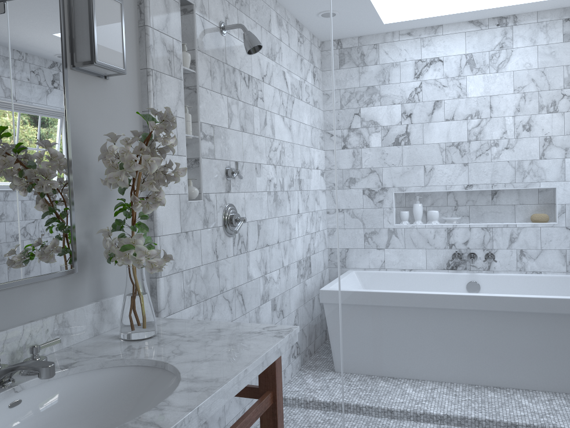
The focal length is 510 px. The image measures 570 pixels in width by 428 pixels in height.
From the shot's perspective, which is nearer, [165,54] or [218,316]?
[218,316]

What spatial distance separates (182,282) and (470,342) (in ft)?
8.45

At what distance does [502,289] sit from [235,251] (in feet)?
8.76

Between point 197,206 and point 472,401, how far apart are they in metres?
2.96

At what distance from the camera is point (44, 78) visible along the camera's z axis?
1506 millimetres

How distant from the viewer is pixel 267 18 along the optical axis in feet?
20.4

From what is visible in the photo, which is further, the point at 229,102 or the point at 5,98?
the point at 229,102

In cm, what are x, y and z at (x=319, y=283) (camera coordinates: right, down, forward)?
(39, 77, 571)

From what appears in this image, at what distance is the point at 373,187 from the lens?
238 inches

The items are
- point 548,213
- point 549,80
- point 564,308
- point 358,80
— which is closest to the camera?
point 564,308

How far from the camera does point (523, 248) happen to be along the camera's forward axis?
5.23 meters

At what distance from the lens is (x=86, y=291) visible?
5.55 ft

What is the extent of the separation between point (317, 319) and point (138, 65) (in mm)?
4039

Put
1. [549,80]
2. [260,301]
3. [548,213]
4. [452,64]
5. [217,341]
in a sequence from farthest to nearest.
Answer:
[452,64] > [549,80] > [548,213] > [260,301] > [217,341]

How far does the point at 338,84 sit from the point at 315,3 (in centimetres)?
103

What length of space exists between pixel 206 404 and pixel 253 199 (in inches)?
165

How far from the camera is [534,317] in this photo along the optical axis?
435 centimetres

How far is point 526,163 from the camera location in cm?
552

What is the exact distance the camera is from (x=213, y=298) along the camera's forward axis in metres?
4.66

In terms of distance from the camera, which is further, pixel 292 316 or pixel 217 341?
pixel 292 316

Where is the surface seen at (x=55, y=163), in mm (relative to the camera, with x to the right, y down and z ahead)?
(-687, -150, 1542)

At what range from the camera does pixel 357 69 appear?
6617 mm

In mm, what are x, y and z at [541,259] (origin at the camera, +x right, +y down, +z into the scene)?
(2569, 456, 5154)
